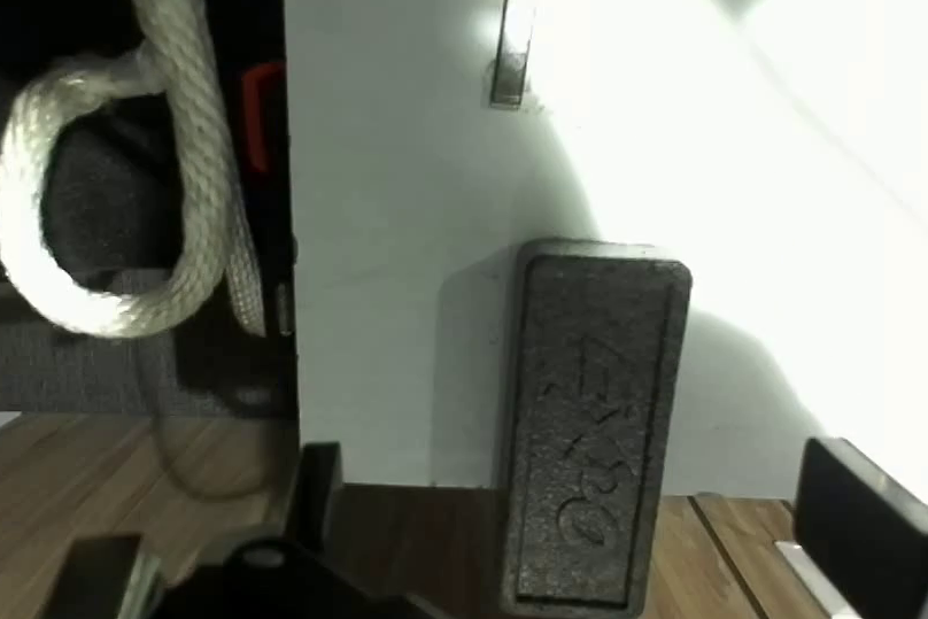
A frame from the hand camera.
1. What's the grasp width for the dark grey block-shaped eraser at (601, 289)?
2.0 inches
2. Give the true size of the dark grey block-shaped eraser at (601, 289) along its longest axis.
5.0 inches
